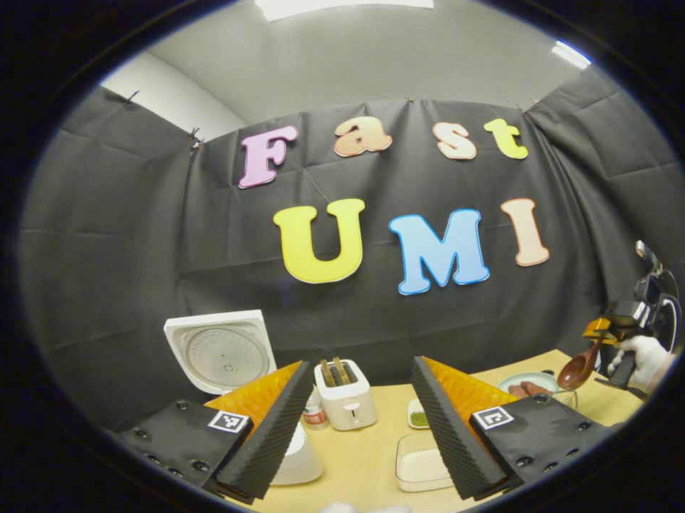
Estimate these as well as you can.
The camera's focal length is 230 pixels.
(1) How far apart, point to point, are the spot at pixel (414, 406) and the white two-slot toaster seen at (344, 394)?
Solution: ~9.9 inches
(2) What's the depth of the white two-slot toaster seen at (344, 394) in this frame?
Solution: ~19.4 inches
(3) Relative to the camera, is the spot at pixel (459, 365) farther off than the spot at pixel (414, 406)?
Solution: yep
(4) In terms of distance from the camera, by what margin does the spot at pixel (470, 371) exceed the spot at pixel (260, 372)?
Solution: ~9.8 inches
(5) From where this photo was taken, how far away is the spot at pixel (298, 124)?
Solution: ~39.1 inches
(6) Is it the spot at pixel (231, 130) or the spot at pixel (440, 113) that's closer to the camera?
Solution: the spot at pixel (440, 113)
